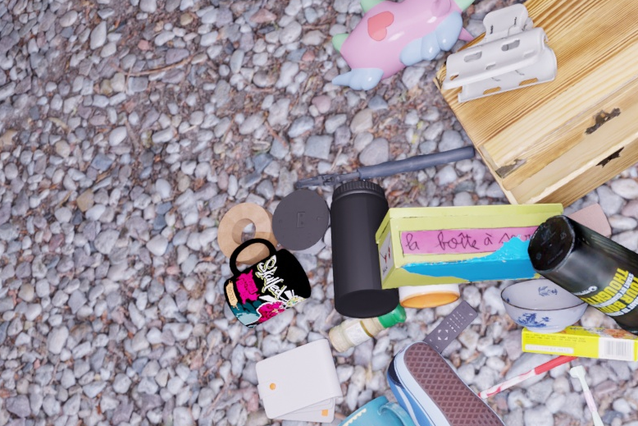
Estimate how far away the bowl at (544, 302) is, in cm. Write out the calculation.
Edge pixels: (508, 285), (571, 325)
True span across the view ≈ 9.6 cm
Span in pixels = √((571 - 508)² + (325 - 285)²) = 75 px
Focal length ≈ 750 px
Depth = focal length × true span / span in pixels = 750 × 9.6 / 75 = 96.0 cm
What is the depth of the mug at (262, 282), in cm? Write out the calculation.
Edge pixels: (226, 303), (300, 263)
True span across the view ≈ 12.5 cm
Span in pixels = √((300 - 226)² + (303 - 263)²) = 84 px
Depth = focal length × true span / span in pixels = 750 × 12.5 / 84 = 111.6 cm
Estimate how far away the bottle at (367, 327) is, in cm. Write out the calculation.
Edge pixels: (330, 343), (402, 307)
True span across the view ≈ 11.5 cm
Span in pixels = √((402 - 330)² + (343 - 307)²) = 80 px
Depth = focal length × true span / span in pixels = 750 × 11.5 / 80 = 107.8 cm
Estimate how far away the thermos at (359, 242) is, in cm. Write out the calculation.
Edge pixels: (358, 180), (367, 318)
True span across the view ≈ 19.3 cm
Span in pixels = √((367 - 358)² + (318 - 180)²) = 138 px
Depth = focal length × true span / span in pixels = 750 × 19.3 / 138 = 104.9 cm
